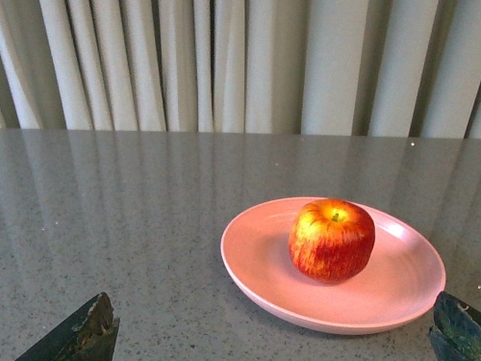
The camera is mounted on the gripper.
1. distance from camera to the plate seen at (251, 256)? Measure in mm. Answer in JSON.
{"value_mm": 370}
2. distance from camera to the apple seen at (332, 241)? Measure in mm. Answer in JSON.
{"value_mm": 303}
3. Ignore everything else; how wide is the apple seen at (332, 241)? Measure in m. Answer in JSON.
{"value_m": 0.068}
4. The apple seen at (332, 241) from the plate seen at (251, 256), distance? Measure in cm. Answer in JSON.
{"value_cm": 9.2}
